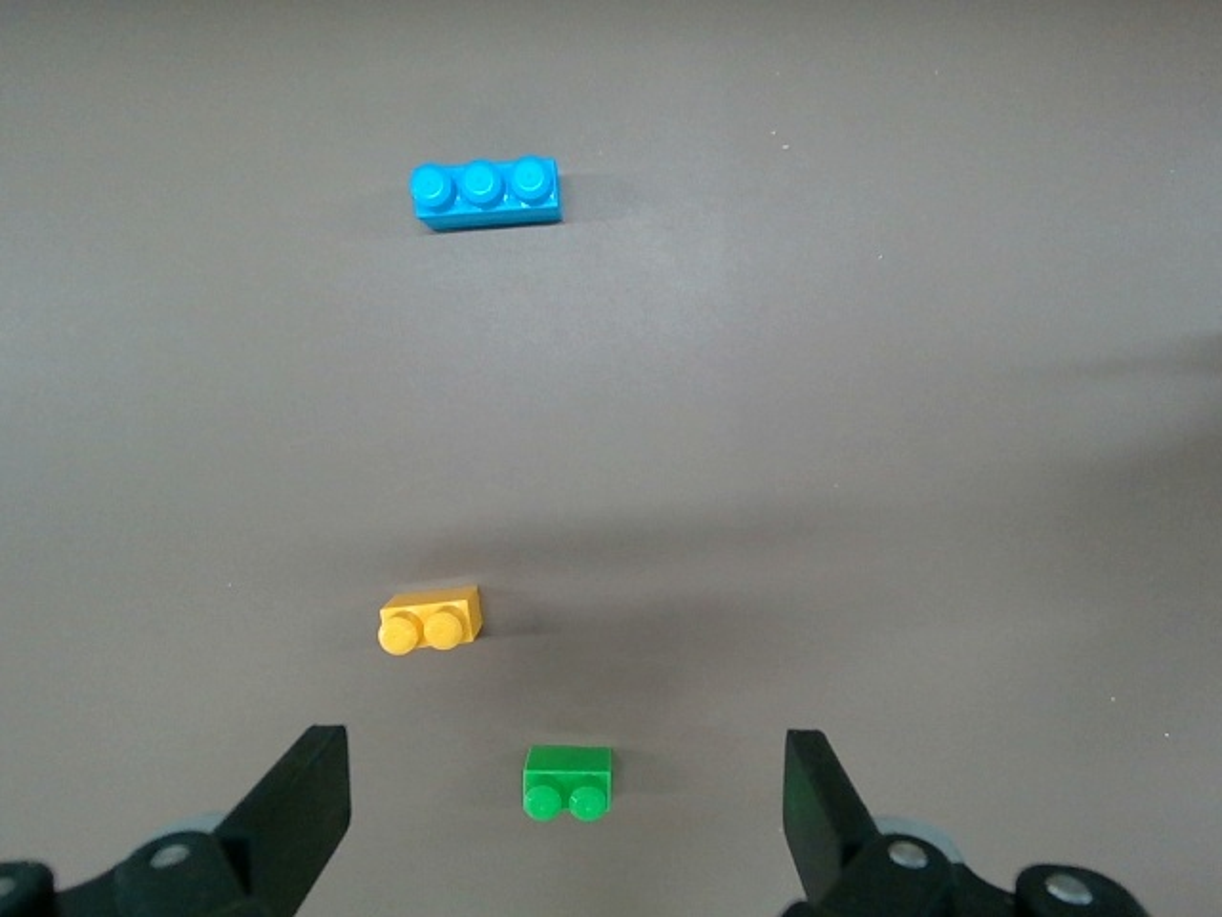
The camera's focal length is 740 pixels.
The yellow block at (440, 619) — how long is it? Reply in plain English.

6.6 centimetres.

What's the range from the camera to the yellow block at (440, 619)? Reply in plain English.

Around 50.1 centimetres.

